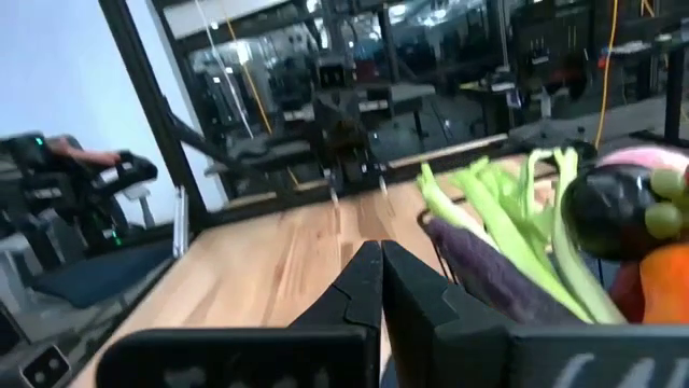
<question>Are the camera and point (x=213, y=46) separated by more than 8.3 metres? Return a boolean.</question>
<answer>False</answer>
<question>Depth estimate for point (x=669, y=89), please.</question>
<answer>Point (x=669, y=89) is at a depth of 2.61 metres.</answer>
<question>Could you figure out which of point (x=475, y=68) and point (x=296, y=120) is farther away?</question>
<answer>Between point (x=475, y=68) and point (x=296, y=120), the object deeper in the scene is point (x=475, y=68).</answer>
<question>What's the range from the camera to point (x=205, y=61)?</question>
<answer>From the lens, point (x=205, y=61) is about 3.46 metres away.</answer>
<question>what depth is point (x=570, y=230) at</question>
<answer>From where the picture was taken, point (x=570, y=230) is about 0.23 metres away.</answer>
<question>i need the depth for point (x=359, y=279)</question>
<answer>Point (x=359, y=279) has a depth from the camera of 0.08 metres.</answer>
